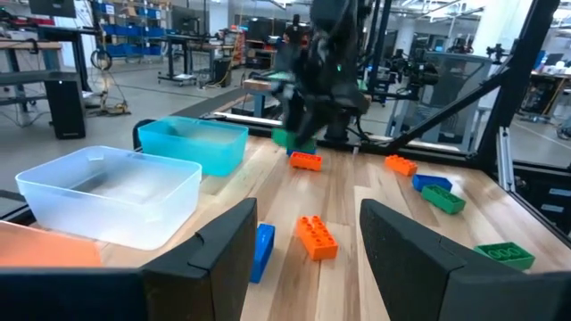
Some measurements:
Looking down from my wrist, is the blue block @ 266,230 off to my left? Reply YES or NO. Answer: YES
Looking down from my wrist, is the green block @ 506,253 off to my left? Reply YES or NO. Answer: NO
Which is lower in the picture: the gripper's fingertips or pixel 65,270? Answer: Pixel 65,270
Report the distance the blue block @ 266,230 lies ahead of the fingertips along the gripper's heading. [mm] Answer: About 201 millimetres
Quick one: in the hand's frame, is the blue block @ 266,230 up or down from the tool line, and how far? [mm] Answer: 138 millimetres down
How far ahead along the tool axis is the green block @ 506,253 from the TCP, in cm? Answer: About 20.7 centimetres
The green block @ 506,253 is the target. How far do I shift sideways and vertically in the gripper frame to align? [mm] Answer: 267 millimetres right; 177 millimetres down
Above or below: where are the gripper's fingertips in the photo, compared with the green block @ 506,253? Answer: Above
